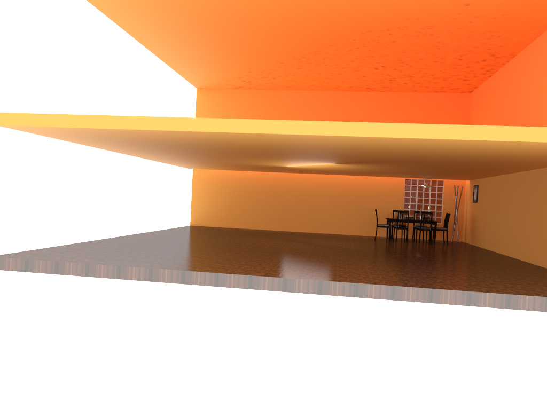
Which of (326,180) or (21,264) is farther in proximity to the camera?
(326,180)

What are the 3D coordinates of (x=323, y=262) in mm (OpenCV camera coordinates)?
(762, 885, 7230)

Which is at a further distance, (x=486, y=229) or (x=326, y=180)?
(x=326, y=180)

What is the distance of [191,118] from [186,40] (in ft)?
16.1

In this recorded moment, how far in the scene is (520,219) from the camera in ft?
30.3

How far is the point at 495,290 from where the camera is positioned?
18.1 feet

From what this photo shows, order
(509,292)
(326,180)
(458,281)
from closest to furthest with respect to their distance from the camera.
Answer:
(509,292)
(458,281)
(326,180)

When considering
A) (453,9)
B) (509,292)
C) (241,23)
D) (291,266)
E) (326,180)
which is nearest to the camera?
(509,292)

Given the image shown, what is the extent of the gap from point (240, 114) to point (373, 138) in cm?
911

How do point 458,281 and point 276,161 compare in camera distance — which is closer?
point 458,281

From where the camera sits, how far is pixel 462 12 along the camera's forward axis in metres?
7.85

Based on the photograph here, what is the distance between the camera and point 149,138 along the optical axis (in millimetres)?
6790

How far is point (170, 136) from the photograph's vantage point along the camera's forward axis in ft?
21.2

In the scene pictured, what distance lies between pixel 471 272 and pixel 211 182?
29.5 feet

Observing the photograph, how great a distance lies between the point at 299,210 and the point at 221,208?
92.7 inches

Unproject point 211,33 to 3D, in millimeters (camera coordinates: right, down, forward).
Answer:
(-1236, -3441, 9492)

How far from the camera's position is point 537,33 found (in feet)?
28.4

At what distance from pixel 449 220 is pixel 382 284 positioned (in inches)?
346

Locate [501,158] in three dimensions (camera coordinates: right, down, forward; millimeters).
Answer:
(3435, -697, 7143)

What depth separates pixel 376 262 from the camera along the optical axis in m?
7.56

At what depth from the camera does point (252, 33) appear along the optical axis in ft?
30.9

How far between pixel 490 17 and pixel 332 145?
4.01 m

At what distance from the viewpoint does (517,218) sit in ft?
30.7
